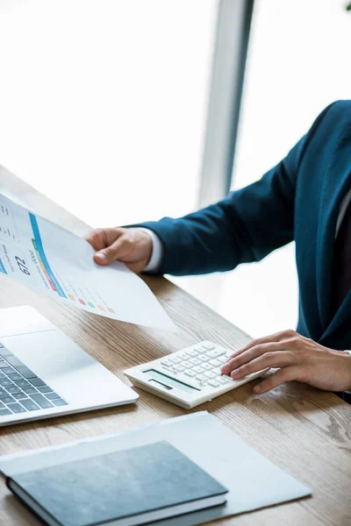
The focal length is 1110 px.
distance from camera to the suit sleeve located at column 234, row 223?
The z-distance from the camera to the suit sleeve located at column 234, row 223 is 193.8 centimetres.
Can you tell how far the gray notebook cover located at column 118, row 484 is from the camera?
Along the camera's viewing axis, the gray notebook cover located at column 118, row 484 is 112.7 centimetres out.
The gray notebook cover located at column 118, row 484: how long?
In the real world, the longest dimension of the gray notebook cover located at column 118, row 484 is about 20.5 centimetres.
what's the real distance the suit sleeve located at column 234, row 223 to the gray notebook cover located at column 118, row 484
The actual distance between the suit sleeve located at column 234, row 223 and the gray notebook cover located at column 118, row 484 is close to 87.9 centimetres.
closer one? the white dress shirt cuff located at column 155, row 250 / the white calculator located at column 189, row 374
When the white dress shirt cuff located at column 155, row 250 and the white calculator located at column 189, row 374 are compared by distance to the camera, the closer is the white calculator.
